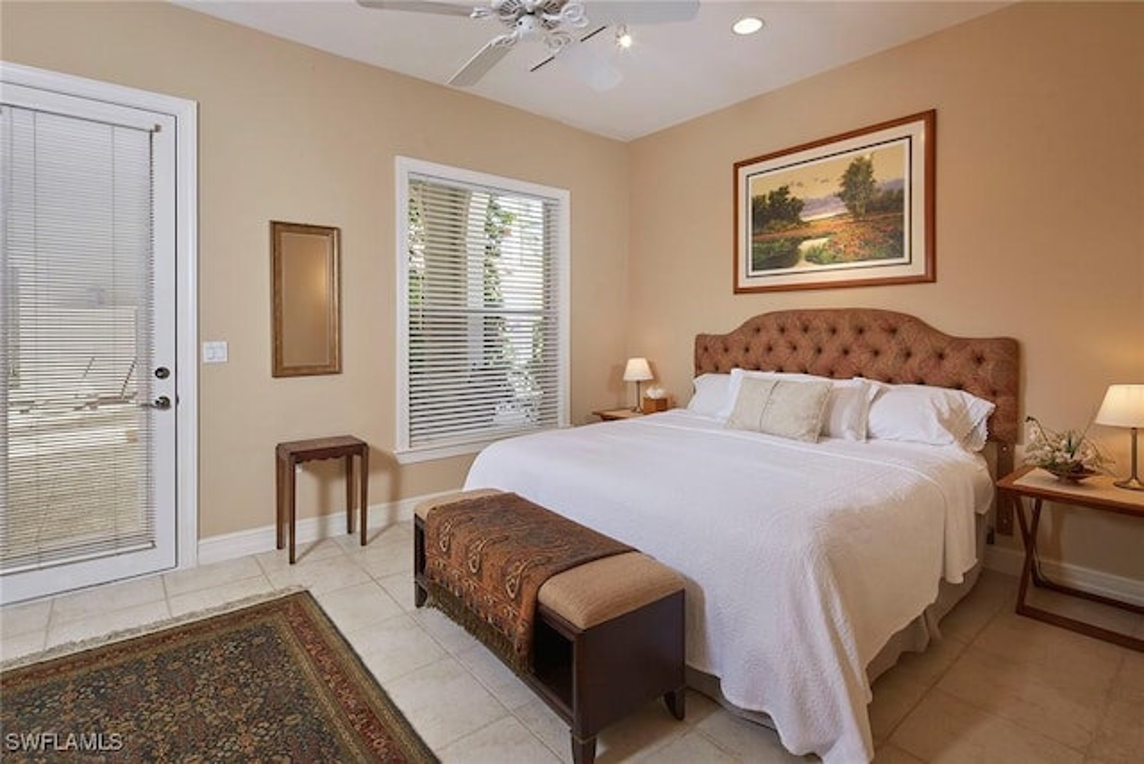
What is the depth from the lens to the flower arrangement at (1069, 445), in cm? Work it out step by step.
Edge pixels: (1024, 442), (1105, 465)
Actual size across the view ≈ 38.4 cm
Apparent size = √((1105 − 1024)² + (465 − 442)²) = 84 px
Focal length ≈ 570 px
Depth = focal length × actual size ÷ apparent size = 570 × 38.4 ÷ 84 = 260.6 cm
